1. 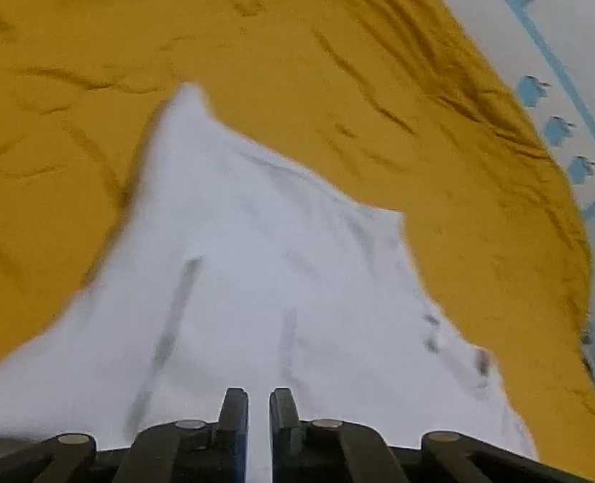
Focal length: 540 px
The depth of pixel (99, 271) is 0.19 m.
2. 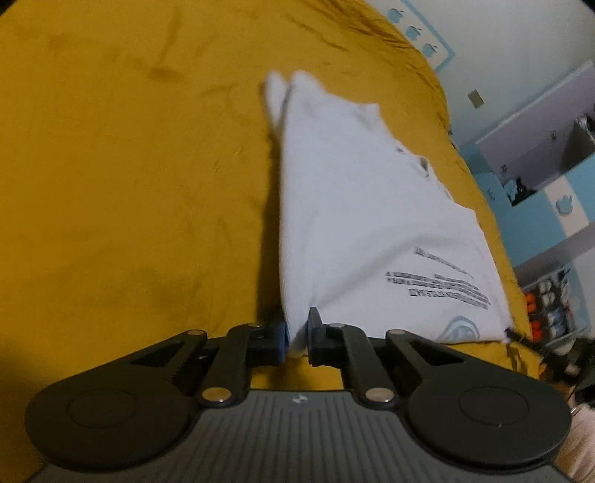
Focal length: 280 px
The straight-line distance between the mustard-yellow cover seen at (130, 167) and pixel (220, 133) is 0.08 m.
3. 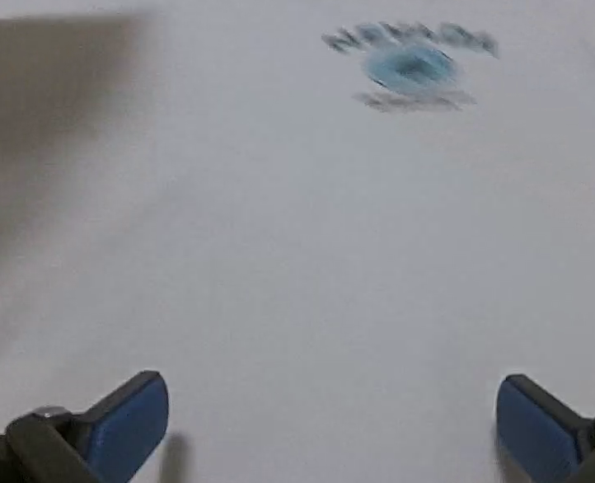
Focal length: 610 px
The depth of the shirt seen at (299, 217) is 0.22 m.
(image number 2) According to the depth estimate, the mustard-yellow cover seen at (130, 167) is 0.13 m from the camera.
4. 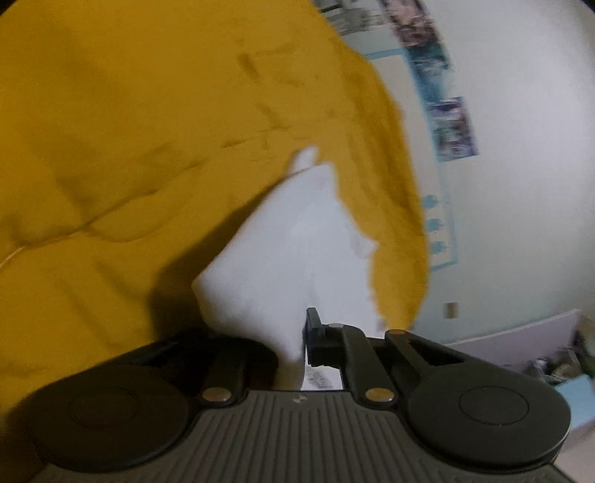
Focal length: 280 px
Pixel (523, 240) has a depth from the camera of 1.63 m.
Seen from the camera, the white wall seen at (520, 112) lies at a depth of 1.34 m.
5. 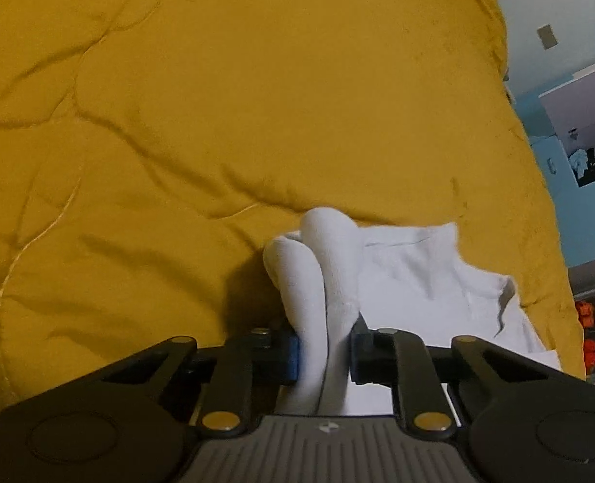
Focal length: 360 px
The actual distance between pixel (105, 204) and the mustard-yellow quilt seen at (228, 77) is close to 0.12 m.
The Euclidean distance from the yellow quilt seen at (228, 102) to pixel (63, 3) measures 0.11 m.
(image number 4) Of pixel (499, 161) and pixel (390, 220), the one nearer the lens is pixel (390, 220).
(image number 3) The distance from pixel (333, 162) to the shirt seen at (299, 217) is 0.03 m.
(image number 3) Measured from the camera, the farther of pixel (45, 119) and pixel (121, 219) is pixel (45, 119).
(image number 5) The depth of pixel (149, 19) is 0.17 m.
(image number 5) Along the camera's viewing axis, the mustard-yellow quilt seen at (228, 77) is 0.20 m out.
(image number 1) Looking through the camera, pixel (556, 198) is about 1.54 m away.
